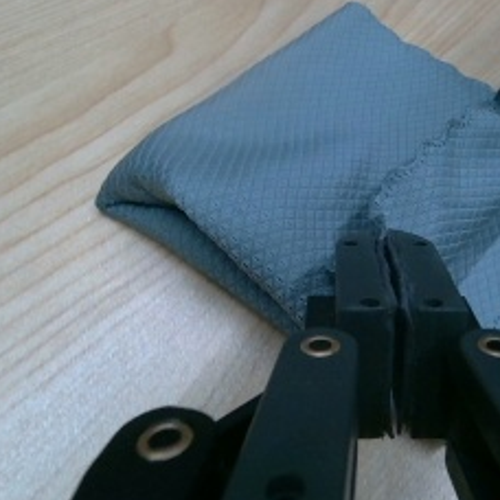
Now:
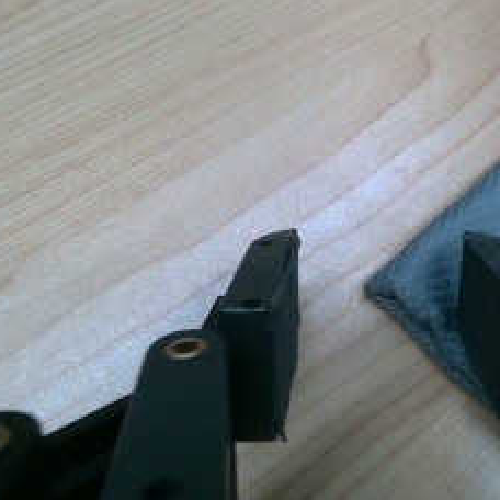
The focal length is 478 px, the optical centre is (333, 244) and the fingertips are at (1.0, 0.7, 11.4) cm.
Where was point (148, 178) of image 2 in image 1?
out of view
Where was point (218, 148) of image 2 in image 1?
out of view
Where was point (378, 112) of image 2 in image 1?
[123, 82]
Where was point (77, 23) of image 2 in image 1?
out of view
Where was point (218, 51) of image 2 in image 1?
out of view
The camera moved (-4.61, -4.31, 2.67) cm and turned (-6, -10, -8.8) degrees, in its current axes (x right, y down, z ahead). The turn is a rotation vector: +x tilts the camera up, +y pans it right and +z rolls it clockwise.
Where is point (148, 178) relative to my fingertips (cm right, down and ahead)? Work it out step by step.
In image 1: out of view, so can't triangulate
Depth by eye ~ 12.4 cm
Right of the camera = (x - centre x) * depth / focal length = (148 - 333) * 12.4 / 478 = -4.8 cm
Down from the camera = (y - centre y) * depth / focal length = (178 - 244) * 12.4 / 478 = -1.7 cm
From the fingertips = (right, down, depth) - fingertips = (-4.8, -1.7, 12.4) - (1.0, 0.7, 11.4) = (-5.8, -2.4, 1.0) cm
Between the fingers? no
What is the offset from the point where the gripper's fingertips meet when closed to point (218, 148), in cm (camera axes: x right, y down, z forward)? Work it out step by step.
In image 1: out of view, so can't triangulate
Depth by eye ~ 13.0 cm
Right of the camera = (x - centre x) * depth / focal length = (218 - 333) * 13.0 / 478 = -3.1 cm
Down from the camera = (y - centre y) * depth / focal length = (148 - 244) * 13.0 / 478 = -2.6 cm
From the fingertips = (right, down, depth) - fingertips = (-3.1, -2.6, 13.0) - (1.0, 0.7, 11.4) = (-4.1, -3.3, 1.6) cm
Between the fingers? no
